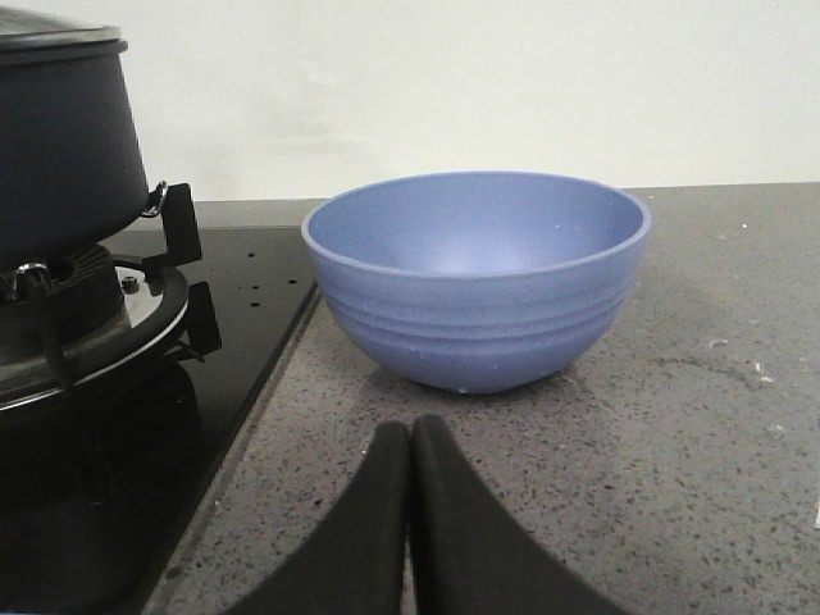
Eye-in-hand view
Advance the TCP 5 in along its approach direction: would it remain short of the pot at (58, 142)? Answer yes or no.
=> Yes
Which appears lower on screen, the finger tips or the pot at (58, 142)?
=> In the image, the finger tips appear lower than the pot at (58, 142).
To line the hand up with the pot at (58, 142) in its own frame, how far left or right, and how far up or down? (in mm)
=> It's 148 mm to the left and 37 mm up.
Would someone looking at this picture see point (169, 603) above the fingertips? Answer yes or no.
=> No.
